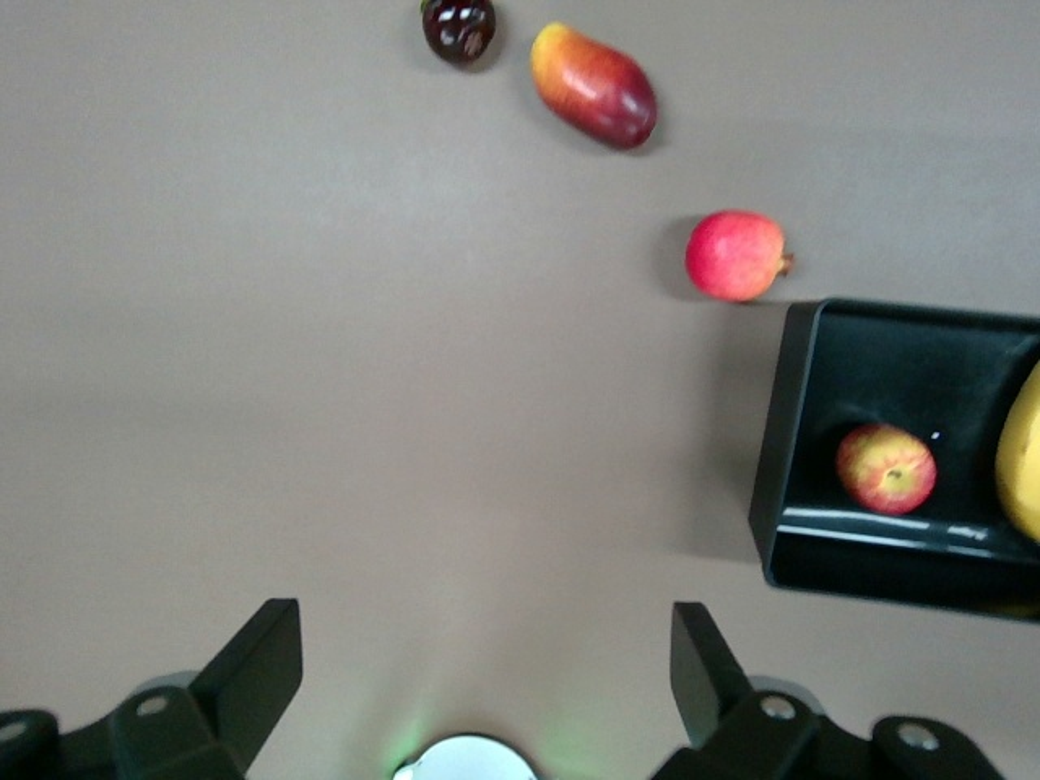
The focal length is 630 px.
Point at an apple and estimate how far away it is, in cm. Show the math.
Pixel: (886, 467)
Edges: (871, 510), (899, 428)
Size in pixels = sqrt((899 - 871)^2 + (510 - 428)^2) = 87 px
Physical size: about 7.3 cm
Distance from the camera = focal length * physical size / size in pixels = 630 * 7.3 / 87 = 52.9 cm
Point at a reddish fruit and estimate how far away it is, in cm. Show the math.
Pixel: (735, 251)
Edges: (686, 255), (788, 255)
Size in pixels = 788 - 686 = 102 px
Physical size: about 8.3 cm
Distance from the camera = focal length * physical size / size in pixels = 630 * 8.3 / 102 = 51.3 cm
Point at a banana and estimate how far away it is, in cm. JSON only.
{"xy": [1016, 470], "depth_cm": 53.4}
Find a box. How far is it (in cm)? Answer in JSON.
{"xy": [940, 374], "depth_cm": 56.5}
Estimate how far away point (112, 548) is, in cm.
70.3
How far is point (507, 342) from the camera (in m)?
0.604
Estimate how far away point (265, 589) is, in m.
0.693
